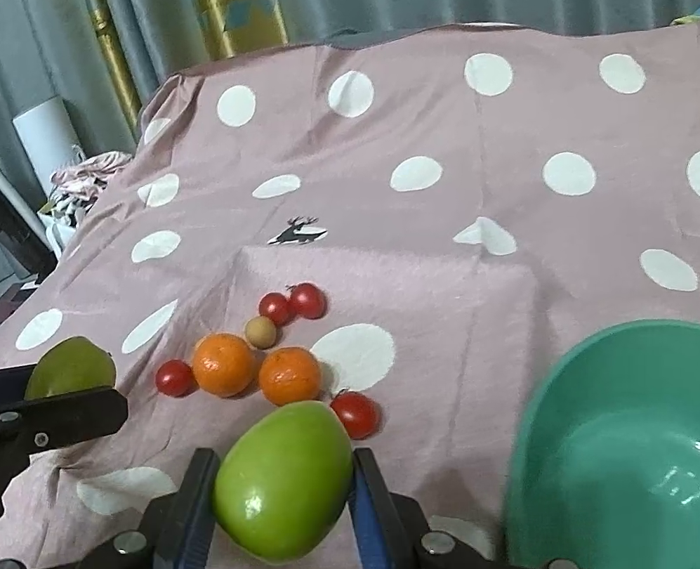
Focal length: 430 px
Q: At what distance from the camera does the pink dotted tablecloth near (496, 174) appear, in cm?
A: 50.6 centimeters
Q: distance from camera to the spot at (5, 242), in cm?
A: 112.8 centimeters
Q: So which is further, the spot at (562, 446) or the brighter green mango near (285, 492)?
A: The spot at (562, 446)
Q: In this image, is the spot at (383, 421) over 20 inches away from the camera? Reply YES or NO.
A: NO
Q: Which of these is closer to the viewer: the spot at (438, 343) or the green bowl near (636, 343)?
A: The green bowl near (636, 343)
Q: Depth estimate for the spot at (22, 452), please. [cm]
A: 9.4 centimeters
